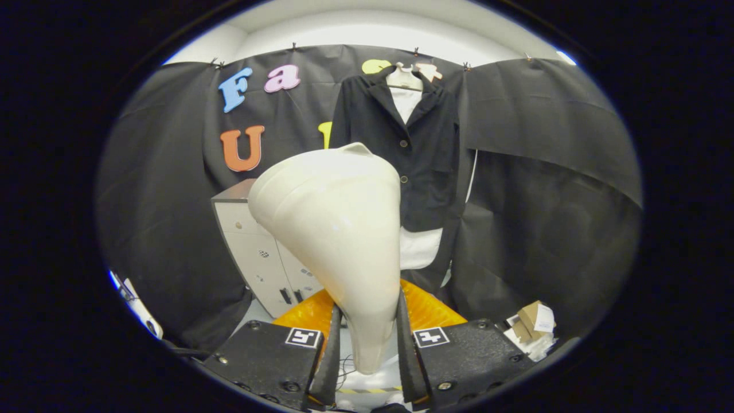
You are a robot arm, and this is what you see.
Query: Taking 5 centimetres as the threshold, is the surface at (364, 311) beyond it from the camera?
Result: Yes.
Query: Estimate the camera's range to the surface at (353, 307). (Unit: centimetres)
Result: 9.7 centimetres.
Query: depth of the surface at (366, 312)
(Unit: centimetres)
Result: 9.6 centimetres.
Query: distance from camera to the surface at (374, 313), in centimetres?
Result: 9.6 centimetres.
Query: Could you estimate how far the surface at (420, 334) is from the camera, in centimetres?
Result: 6.6 centimetres.
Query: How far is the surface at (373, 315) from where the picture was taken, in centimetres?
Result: 9.6 centimetres.
